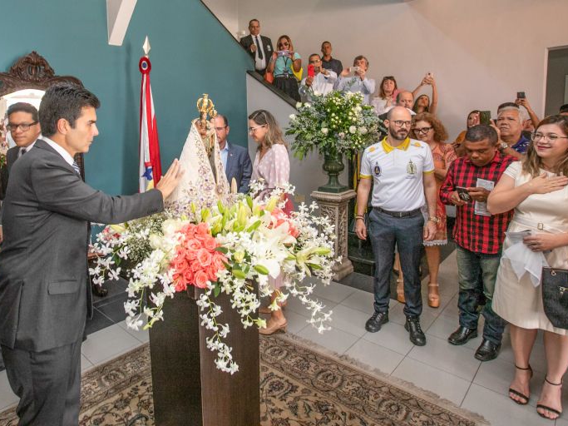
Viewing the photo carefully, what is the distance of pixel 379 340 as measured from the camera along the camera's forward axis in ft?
9.85

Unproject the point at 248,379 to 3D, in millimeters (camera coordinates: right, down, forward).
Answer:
(-155, 722, 1717)

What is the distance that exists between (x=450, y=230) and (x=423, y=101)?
1.98 meters

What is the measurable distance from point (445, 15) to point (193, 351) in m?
6.69

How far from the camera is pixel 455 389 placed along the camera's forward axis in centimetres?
241

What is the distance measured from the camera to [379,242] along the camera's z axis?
3001mm

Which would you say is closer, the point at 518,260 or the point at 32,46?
the point at 518,260

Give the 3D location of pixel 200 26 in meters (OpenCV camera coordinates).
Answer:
(-1.05, -2.34, 4.98)

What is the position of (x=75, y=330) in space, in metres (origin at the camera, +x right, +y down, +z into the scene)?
(-0.84, 0.47, 1.59)

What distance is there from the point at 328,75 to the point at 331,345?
4.16 m

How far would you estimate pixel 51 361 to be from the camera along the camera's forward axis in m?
1.54

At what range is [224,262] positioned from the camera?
4.46 ft

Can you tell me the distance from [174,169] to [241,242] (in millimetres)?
526

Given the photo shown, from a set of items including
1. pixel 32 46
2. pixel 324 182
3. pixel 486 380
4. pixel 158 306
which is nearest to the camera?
pixel 158 306

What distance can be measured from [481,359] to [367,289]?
1409mm

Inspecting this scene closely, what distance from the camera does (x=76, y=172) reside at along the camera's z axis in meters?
1.56

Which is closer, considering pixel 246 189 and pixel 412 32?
pixel 246 189

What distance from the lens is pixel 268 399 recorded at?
91.7 inches

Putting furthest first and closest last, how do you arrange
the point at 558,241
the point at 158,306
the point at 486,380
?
1. the point at 486,380
2. the point at 558,241
3. the point at 158,306

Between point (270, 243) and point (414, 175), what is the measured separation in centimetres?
181

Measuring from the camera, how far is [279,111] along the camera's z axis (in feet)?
18.4

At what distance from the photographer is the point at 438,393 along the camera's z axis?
2.38 metres
